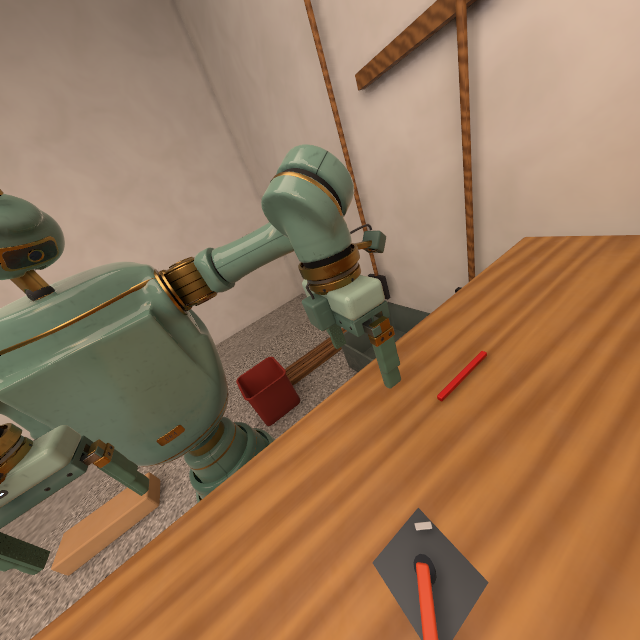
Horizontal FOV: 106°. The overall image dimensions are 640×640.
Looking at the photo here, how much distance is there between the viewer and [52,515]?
66.71 inches

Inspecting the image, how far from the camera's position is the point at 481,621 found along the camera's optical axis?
251 mm

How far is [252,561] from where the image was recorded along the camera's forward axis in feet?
1.190

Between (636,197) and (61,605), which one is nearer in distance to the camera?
(636,197)

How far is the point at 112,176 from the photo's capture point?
2202 millimetres

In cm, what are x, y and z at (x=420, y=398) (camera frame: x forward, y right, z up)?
(49.0, 20.7, -16.2)

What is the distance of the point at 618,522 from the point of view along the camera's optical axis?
27.3 cm

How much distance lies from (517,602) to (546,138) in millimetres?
1172

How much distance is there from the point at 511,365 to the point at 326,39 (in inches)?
66.92

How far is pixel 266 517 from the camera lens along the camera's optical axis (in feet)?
1.334

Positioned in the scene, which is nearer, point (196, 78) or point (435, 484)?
point (435, 484)

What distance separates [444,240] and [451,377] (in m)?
1.010

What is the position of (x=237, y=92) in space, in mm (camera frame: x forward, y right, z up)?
(2078, -722, 1990)

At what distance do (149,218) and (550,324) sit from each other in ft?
10.227

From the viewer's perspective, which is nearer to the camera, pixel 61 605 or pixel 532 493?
pixel 532 493

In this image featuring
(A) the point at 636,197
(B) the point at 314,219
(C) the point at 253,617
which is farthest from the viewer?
(A) the point at 636,197

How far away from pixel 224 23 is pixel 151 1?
0.994m

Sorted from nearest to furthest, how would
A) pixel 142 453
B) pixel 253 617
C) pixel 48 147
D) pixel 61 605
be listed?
pixel 253 617, pixel 142 453, pixel 61 605, pixel 48 147

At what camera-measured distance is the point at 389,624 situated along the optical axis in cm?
27.0

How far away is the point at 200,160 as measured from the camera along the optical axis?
250.7cm

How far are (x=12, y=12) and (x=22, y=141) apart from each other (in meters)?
0.835

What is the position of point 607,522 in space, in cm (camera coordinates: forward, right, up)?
(27.6, 33.4, -23.5)

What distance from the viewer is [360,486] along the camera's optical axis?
396mm
